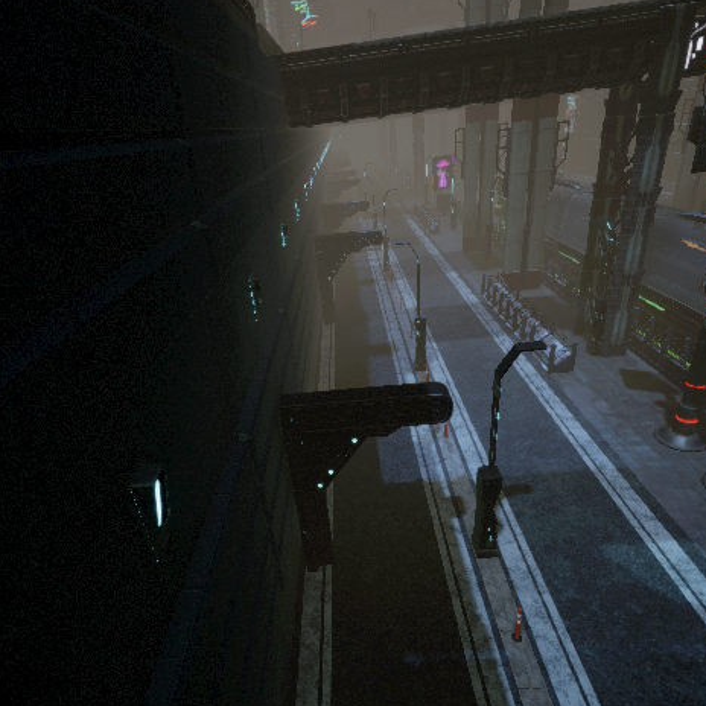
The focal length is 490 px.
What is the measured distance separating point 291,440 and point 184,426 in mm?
5352

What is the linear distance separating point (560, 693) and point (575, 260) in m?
25.9

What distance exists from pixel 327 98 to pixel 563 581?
16.2m

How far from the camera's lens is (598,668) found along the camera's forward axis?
9.53 metres

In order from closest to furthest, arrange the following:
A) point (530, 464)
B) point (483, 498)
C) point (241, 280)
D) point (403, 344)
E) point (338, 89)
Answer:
point (241, 280)
point (483, 498)
point (530, 464)
point (338, 89)
point (403, 344)

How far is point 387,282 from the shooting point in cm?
3516

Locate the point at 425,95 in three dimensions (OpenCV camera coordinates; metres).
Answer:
(2.31, -8.51, 17.33)

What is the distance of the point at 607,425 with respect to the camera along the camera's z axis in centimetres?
1723

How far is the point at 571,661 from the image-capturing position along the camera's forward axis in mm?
9694

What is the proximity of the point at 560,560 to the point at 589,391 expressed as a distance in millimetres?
9031

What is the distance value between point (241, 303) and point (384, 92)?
39.0 feet

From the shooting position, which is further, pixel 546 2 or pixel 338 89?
pixel 546 2

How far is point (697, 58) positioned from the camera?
17.8 metres

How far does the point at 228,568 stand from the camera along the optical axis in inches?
217

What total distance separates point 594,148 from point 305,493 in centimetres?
8315

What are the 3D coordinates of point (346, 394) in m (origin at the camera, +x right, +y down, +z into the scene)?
(-0.18, 0.92, 10.35)

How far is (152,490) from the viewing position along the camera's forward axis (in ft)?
12.4

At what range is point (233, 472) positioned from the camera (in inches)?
257

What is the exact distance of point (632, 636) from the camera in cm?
1013

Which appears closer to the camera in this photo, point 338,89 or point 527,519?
point 527,519

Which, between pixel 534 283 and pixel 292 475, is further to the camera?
pixel 534 283

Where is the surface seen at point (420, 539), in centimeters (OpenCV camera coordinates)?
(179, 505, 1291)

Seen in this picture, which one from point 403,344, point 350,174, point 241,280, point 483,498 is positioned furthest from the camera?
point 350,174
